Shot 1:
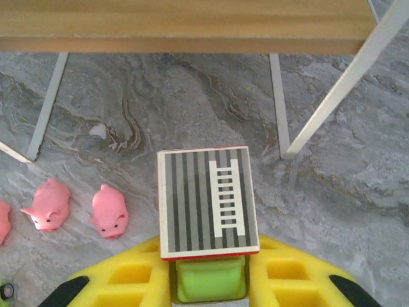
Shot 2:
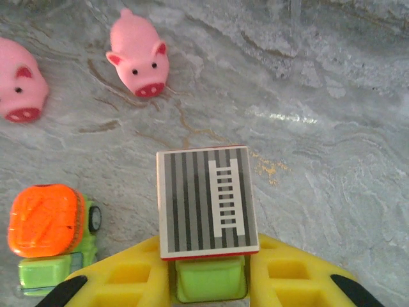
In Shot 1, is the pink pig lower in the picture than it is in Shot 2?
Yes.

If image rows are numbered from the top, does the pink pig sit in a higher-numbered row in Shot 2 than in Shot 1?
No.

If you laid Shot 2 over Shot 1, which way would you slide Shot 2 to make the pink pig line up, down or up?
Down.

